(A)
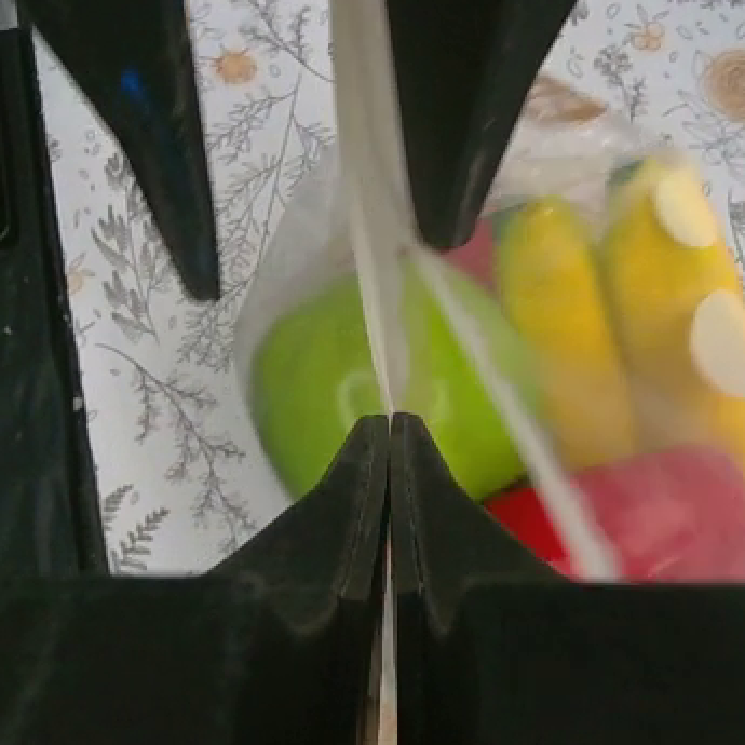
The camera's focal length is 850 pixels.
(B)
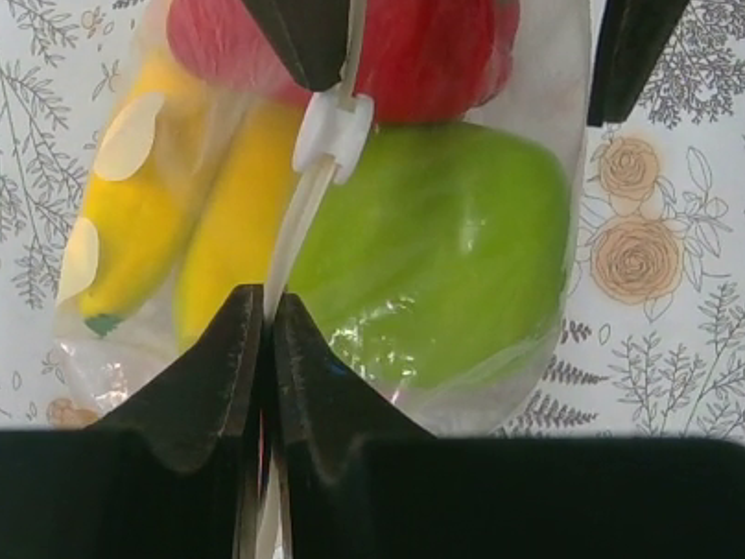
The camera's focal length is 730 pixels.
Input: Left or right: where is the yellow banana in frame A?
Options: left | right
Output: right
